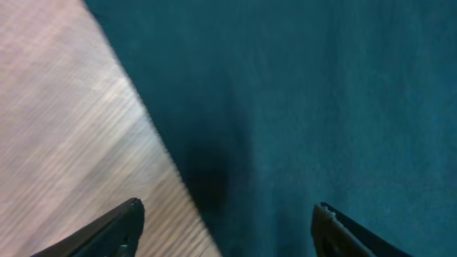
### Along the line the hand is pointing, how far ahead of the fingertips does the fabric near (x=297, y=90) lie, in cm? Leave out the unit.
8.9

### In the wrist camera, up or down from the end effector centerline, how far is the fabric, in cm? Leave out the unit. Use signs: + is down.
-2.5

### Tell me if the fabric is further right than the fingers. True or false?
true

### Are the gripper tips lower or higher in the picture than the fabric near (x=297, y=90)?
lower

